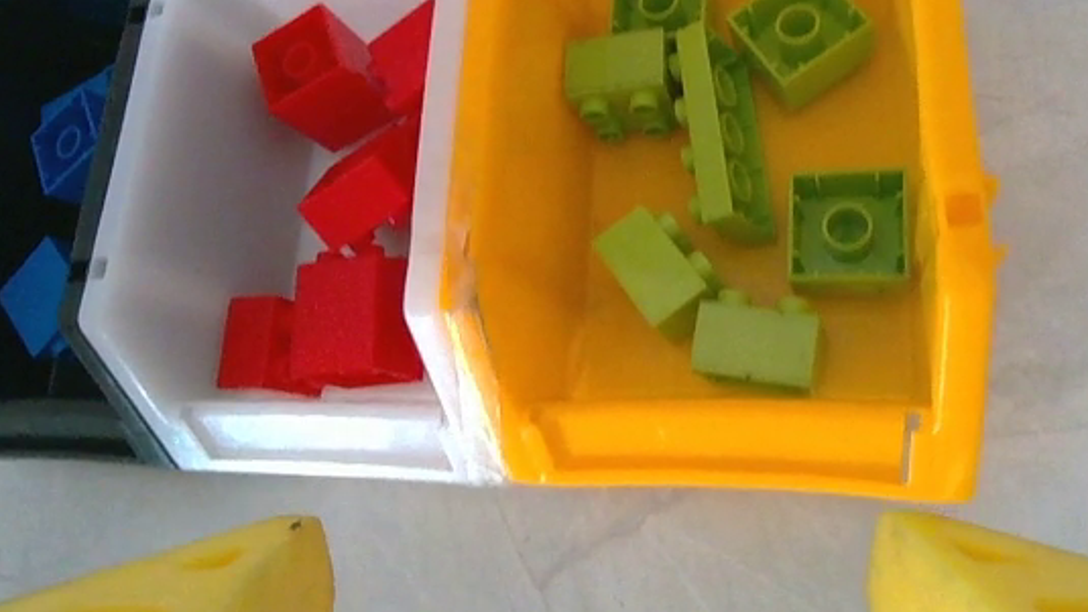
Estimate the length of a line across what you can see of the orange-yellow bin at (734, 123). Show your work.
Actual size ≈ 12.0 cm
Edges: (459, 111), (975, 134)
Size in pixels = √((975 - 459)² + (134 - 111)²) = 517 px
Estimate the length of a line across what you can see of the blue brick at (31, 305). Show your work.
Actual size ≈ 4.1 cm
Edges: (29, 352), (35, 249)
Size in pixels = √((35 - 29)² + (352 - 249)²) = 103 px
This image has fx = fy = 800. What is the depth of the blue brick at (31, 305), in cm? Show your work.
Distance = focal length × actual size / size in pixels = 800 × 4.1 / 103 = 31.8 cm
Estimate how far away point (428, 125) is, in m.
0.209
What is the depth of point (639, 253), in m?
0.225
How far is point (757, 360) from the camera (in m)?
0.206
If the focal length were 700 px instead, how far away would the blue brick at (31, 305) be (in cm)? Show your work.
Distance = focal length × actual size / size in pixels = 700 × 4.1 / 103 = 27.9 cm
